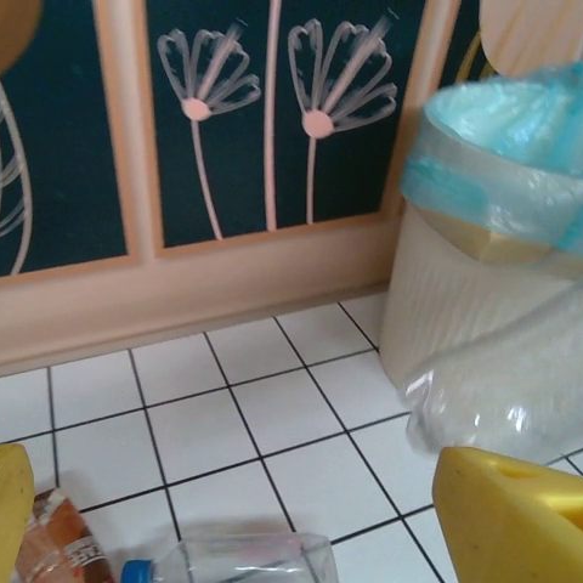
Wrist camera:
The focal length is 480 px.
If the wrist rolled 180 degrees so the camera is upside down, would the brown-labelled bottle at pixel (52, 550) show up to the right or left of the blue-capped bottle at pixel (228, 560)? right
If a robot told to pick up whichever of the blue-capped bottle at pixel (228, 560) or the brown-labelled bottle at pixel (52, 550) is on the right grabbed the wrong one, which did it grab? the brown-labelled bottle
